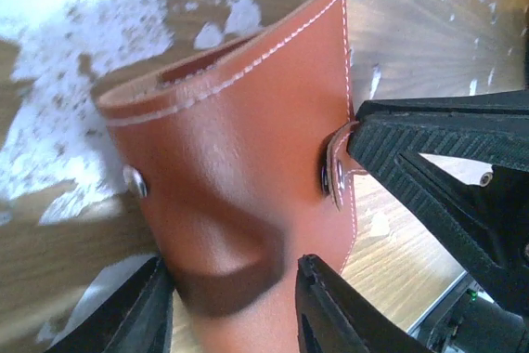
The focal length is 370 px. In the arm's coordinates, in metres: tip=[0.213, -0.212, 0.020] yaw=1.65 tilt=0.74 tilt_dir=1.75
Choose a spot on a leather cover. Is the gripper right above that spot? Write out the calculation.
Leather cover: pixel (225, 132)
Where the gripper would land: (233, 278)
Gap right in the picture ~ -0.006 m
Gap up in the picture ~ 0.043 m
Picture right, in the arm's axes = (cos(yaw), sin(yaw)) = (cos(1.65), sin(1.65)) = (-0.079, 0.997)
Picture up, in the arm's axes = (-sin(yaw), cos(yaw)) = (-0.997, -0.079)
Move = gap right * picture right + gap up * picture up = -0.006 * (-0.079, 0.997) + 0.043 * (-0.997, -0.079) = (-0.042, -0.009) m
New position = tip + move = (0.213, -0.212) + (-0.042, -0.009) = (0.171, -0.221) m
Length of the move = sqrt((-0.042)**2 + (-0.009)**2) = 0.043 m
Lined up (within 0.02 m)? 0.043 >= 0.02, so no
